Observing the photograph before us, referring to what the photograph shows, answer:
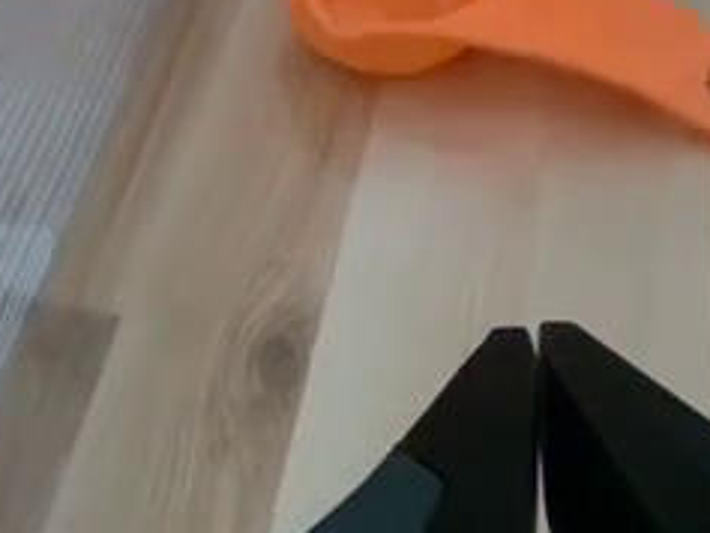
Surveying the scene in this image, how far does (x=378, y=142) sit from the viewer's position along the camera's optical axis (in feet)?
0.787

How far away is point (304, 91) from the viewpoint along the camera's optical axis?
24.9 cm

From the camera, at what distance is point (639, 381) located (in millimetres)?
87

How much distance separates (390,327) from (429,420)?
133 mm

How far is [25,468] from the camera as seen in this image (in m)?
0.202

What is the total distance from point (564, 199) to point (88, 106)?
12.1 centimetres

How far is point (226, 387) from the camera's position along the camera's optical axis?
208 mm

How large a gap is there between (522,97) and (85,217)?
0.364ft

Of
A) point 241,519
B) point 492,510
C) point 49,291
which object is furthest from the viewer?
point 49,291

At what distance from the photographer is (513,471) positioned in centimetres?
7.0

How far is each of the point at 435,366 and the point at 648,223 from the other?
0.063 m

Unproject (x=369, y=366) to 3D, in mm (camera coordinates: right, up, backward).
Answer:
(4, -21, -209)

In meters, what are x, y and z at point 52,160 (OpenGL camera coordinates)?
(-0.073, 0.026, -0.241)

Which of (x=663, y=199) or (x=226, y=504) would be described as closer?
(x=226, y=504)

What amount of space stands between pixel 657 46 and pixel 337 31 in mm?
79

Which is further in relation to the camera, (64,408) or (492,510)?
(64,408)

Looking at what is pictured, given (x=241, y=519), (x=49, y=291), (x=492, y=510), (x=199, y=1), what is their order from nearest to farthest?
1. (x=492, y=510)
2. (x=241, y=519)
3. (x=49, y=291)
4. (x=199, y=1)

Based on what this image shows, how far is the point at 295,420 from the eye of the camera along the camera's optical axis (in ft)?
0.669

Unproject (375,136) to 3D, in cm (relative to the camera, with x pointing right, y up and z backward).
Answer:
(0.6, 3.3, -24.1)

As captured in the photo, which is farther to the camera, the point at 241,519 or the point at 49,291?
the point at 49,291

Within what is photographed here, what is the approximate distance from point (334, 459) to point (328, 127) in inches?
3.36

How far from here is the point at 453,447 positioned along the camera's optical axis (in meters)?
0.075

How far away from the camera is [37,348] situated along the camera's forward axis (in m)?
0.216
